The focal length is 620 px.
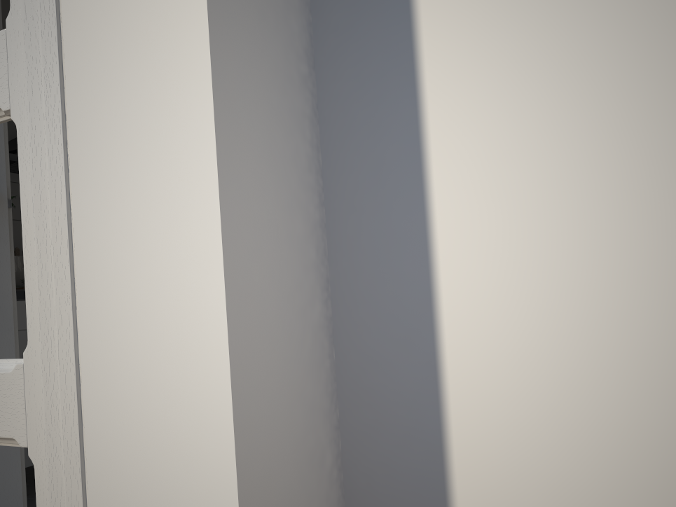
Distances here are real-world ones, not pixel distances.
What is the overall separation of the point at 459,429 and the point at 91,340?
41 cm

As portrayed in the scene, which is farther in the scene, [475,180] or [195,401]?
[475,180]

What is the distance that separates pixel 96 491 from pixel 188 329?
0.22 meters

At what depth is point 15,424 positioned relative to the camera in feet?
2.64

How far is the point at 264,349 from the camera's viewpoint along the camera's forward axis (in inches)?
24.8

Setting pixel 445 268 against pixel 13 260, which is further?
pixel 13 260

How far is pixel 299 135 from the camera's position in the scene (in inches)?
29.0

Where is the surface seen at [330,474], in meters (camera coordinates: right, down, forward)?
(-0.01, 0.26, 0.72)

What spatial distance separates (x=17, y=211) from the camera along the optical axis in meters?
3.17

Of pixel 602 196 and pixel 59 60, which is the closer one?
pixel 602 196

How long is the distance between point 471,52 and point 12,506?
1641mm

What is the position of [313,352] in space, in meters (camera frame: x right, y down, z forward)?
(-0.03, 0.12, 0.72)

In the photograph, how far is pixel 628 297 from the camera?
61 centimetres

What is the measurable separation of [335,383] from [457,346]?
0.53 feet

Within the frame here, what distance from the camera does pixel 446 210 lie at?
2.31ft

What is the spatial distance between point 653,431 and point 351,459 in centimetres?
34

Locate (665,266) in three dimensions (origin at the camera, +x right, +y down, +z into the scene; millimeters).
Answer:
(317, 13, 599)

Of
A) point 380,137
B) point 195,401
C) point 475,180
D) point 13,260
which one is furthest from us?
point 13,260

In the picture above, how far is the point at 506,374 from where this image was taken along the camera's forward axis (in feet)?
2.18

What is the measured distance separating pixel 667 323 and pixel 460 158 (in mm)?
271

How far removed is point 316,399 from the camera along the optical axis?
0.71 m

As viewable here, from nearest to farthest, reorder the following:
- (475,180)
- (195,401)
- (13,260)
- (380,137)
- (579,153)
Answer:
(195,401) < (579,153) < (475,180) < (380,137) < (13,260)

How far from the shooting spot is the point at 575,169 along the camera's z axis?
641mm
